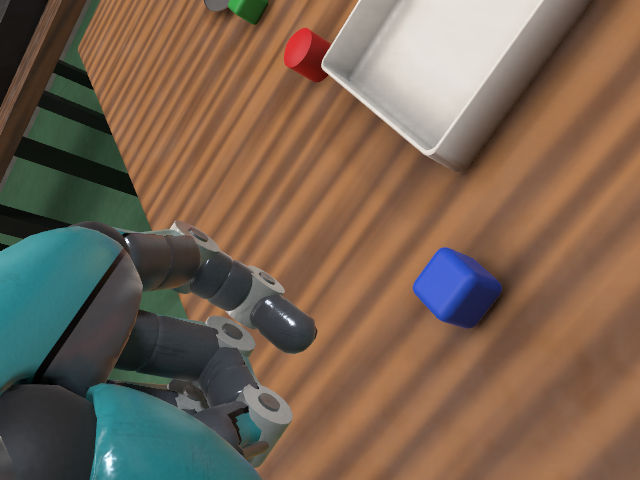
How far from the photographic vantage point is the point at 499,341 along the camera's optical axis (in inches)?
13.32

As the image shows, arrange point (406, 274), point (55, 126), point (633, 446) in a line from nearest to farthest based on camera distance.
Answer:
1. point (633, 446)
2. point (406, 274)
3. point (55, 126)

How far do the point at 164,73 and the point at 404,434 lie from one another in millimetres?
607

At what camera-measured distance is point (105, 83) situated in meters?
0.975

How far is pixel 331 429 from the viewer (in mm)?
414

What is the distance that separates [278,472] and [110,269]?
399 mm

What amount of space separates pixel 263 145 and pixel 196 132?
0.145 meters

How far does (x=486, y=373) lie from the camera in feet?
1.112

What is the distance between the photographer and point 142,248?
0.094 metres

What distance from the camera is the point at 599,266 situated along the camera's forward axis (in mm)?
308

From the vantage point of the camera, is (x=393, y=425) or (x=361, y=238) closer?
(x=393, y=425)

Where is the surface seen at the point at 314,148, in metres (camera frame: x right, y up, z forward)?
(-0.005, 0.077, 0.513)

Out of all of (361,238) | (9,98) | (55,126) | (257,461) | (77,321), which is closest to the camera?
(77,321)

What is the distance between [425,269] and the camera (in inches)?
13.67

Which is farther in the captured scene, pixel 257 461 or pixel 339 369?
pixel 339 369

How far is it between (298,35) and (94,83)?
2.049ft

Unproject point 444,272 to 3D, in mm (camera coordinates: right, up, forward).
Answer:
(69, -18, 336)

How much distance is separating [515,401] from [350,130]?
0.250 meters

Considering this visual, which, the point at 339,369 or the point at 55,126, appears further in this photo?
the point at 55,126

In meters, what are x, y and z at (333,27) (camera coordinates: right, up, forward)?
(0.012, 0.189, 0.540)

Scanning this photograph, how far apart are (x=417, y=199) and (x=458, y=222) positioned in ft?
0.133

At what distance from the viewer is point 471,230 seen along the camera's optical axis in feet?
1.221

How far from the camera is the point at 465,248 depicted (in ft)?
1.220
